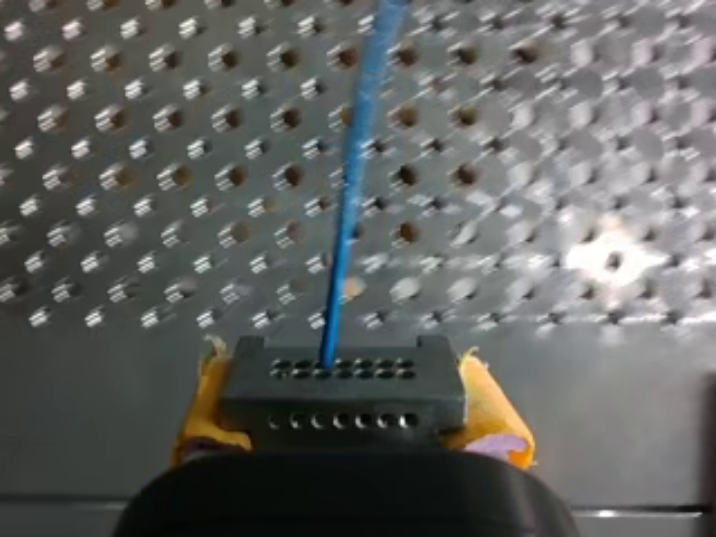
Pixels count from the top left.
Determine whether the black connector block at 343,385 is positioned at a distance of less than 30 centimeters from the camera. Yes.
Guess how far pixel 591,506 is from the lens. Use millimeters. 243 millimeters.
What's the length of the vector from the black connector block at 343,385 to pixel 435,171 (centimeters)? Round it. 13 centimeters.
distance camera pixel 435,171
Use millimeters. 232 millimeters.
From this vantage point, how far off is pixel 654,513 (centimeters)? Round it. 24 centimeters.
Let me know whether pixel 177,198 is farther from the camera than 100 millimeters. Yes.
